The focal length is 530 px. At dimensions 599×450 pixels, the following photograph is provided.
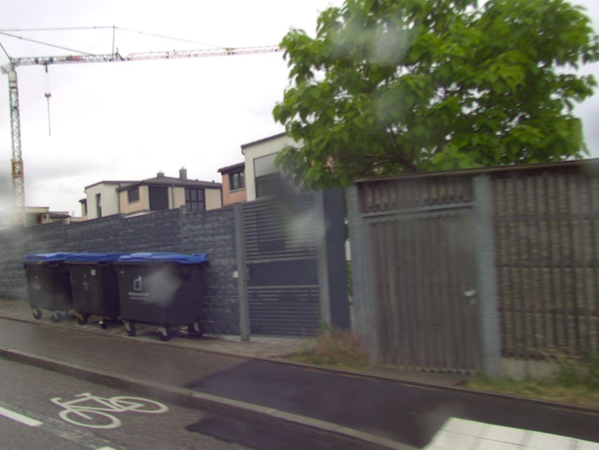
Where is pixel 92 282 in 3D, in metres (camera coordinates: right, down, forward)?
(-3.60, 0.96, 8.82)

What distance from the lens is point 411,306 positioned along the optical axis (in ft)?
23.2

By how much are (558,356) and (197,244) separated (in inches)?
206

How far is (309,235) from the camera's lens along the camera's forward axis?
7.74 m

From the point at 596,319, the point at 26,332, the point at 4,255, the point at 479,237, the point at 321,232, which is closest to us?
the point at 596,319

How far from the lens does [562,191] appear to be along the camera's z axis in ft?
21.0

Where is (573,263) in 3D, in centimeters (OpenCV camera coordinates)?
(292, 42, 635)

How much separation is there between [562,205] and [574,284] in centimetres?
84

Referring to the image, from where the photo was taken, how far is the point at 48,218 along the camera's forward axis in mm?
70426

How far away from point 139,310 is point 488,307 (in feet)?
15.8

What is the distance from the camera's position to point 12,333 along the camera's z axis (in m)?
9.42

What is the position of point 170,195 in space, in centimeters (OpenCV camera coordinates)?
(-1044, -237, 4211)

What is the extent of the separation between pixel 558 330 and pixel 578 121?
514 centimetres

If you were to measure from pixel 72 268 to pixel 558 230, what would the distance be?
24.6 feet

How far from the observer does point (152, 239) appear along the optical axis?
9.47 m

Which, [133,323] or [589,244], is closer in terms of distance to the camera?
[589,244]

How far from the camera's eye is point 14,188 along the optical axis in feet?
194

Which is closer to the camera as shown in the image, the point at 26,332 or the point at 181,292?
the point at 181,292

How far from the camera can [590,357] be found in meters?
6.25

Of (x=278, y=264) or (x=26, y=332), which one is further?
(x=26, y=332)

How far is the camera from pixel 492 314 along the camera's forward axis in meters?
6.64

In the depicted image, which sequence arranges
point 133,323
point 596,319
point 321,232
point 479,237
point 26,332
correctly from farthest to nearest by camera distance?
point 26,332
point 133,323
point 321,232
point 479,237
point 596,319

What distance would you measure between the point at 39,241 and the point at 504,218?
1083cm
